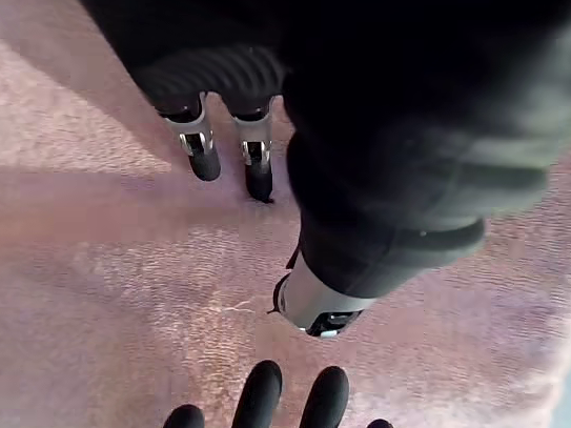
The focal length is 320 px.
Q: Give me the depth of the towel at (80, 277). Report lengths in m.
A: Approx. 0.190 m
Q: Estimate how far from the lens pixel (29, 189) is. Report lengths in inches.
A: Approx. 7.4 in
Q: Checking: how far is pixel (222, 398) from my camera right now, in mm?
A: Approx. 172 mm
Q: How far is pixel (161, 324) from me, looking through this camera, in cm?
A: Approx. 18.1 cm
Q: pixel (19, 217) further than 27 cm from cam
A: No
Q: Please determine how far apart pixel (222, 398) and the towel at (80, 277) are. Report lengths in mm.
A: Approx. 108 mm
